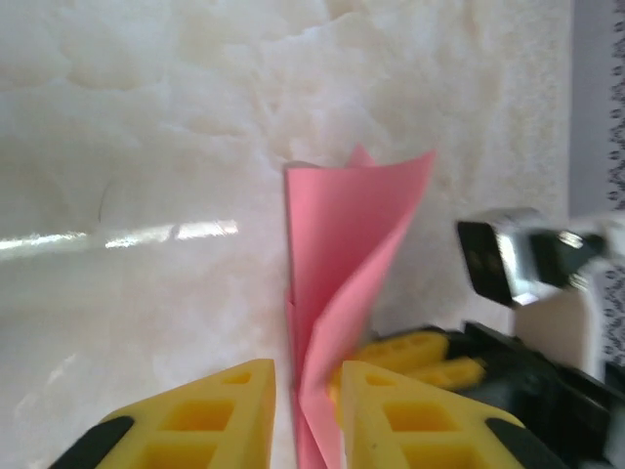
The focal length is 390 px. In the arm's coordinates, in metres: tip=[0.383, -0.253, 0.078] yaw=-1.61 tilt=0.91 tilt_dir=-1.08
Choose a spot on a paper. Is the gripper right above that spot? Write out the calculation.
Paper: pixel (342, 243)
Going straight down, the gripper lands at: (181, 329)
Gap right in the image ≈ 0.085 m
Gap up in the image ≈ 0.027 m
Image right, in the arm's axes = (cos(yaw), sin(yaw)) = (cos(-1.61), sin(-1.61)) = (-0.039, -0.999)
Image up, in the arm's axes = (-sin(yaw), cos(yaw)) = (0.999, -0.039)
Move = gap right · image right + gap up · image up = 0.085 · (-0.039, -0.999) + 0.027 · (0.999, -0.039) = (0.024, -0.086) m
New position = tip + move = (0.383, -0.253) + (0.024, -0.086) = (0.407, -0.339) m
Distance to move = √(0.024² + (-0.086)²) = 0.089 m
Lined up (within 0.02 m)? 0.089 ≥ 0.02, so no
